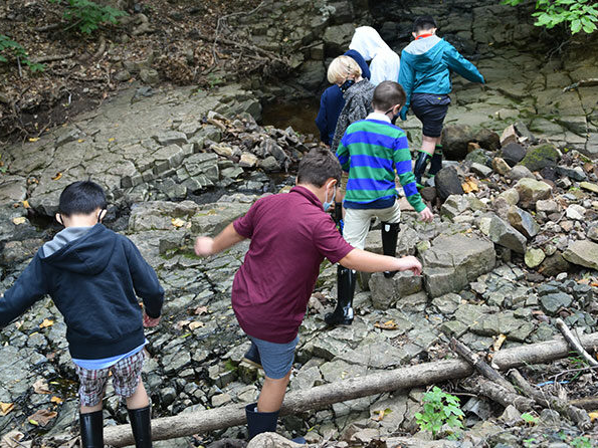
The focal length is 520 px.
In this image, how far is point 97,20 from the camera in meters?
10.4

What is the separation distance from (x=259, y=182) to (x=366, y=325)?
3.95 metres

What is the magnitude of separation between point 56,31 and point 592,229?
33.5 feet

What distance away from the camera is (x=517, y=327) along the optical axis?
396cm

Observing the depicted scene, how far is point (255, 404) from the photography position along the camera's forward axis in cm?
324

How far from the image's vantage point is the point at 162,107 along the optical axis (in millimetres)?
9252

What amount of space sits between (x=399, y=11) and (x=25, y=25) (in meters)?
8.42

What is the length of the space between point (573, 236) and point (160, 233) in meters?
4.49

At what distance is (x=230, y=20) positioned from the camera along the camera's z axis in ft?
38.7

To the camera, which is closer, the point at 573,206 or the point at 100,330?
the point at 100,330

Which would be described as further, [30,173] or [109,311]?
[30,173]

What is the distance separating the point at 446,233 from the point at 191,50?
7573 millimetres

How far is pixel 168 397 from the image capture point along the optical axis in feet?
13.3

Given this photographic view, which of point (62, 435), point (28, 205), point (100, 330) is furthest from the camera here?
point (28, 205)

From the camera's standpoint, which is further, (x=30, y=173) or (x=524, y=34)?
(x=524, y=34)

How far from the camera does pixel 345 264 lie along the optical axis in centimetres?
280

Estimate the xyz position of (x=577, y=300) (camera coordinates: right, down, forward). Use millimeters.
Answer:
(2252, 622, 4166)

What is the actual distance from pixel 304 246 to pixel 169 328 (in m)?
2.51

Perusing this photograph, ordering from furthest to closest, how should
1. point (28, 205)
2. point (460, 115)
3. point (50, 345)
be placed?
point (460, 115) > point (28, 205) > point (50, 345)

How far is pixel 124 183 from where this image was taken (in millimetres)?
7495

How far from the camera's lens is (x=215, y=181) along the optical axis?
7.74 meters

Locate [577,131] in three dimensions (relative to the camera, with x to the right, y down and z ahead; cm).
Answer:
(399, -133, 738)

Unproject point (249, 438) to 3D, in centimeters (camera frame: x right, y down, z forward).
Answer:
(-30, 131, 315)
